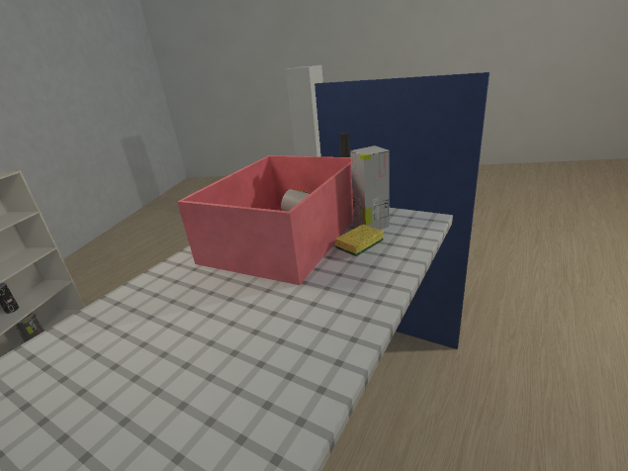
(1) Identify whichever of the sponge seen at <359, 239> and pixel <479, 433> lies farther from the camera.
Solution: pixel <479, 433>
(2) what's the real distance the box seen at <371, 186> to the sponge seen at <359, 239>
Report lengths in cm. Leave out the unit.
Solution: 14.4
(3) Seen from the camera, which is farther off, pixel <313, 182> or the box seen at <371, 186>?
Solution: pixel <313, 182>
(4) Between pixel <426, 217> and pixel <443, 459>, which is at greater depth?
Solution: pixel <443, 459>
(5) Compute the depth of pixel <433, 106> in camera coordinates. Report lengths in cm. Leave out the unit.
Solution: 124.7
